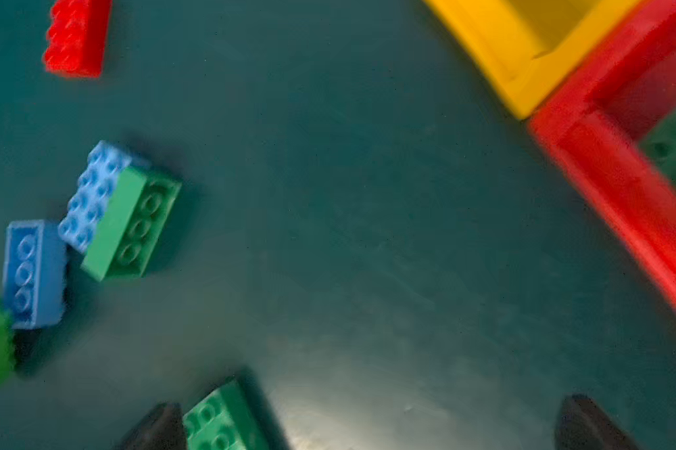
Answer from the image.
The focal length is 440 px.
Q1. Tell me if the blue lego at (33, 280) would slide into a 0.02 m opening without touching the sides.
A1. No.

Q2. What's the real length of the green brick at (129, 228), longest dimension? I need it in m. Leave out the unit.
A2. 0.070

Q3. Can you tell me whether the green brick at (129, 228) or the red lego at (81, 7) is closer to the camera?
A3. green brick

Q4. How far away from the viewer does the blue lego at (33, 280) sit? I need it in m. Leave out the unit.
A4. 0.298

